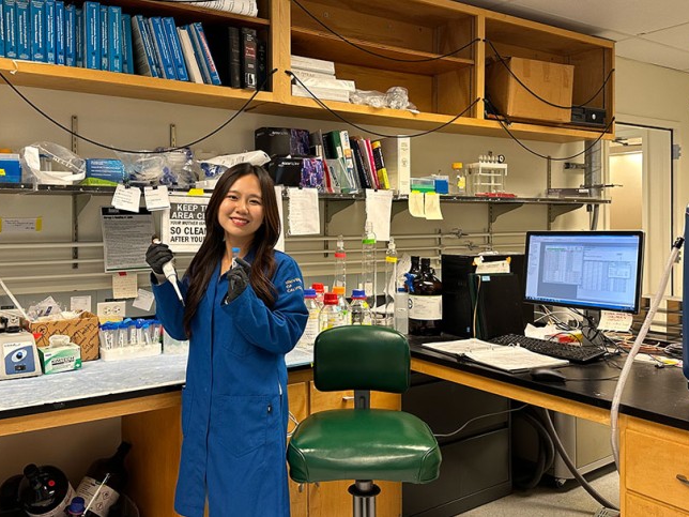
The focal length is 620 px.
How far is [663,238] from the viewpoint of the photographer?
14.9 feet

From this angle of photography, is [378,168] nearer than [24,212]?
No

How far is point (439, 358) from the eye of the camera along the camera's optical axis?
88.1 inches

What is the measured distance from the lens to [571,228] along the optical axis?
409 centimetres

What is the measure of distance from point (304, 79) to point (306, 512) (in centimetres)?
170

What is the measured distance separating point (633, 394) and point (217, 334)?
1157 mm

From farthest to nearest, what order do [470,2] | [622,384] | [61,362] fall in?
[470,2]
[61,362]
[622,384]

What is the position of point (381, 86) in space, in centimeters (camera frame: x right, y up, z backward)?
(19, 88, -319)

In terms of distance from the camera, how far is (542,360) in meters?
2.10

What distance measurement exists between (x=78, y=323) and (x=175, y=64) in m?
1.00

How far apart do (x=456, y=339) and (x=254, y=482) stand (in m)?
1.13

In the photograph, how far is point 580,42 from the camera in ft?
11.8

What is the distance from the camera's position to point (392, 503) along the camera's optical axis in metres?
2.42

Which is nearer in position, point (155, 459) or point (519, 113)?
point (155, 459)

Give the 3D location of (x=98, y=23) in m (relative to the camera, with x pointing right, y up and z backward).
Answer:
(-0.86, 0.82, -2.14)

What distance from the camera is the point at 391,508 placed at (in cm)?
241

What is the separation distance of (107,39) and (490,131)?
6.71 feet

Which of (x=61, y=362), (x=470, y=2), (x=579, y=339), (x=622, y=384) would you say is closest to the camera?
(x=622, y=384)

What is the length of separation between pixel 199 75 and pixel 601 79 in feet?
8.25

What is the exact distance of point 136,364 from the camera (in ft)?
7.02

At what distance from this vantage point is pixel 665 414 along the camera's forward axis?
1.50 meters

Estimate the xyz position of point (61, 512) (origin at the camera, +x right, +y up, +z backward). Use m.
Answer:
(-0.98, -0.88, -2.12)

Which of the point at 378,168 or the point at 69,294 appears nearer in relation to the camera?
the point at 69,294
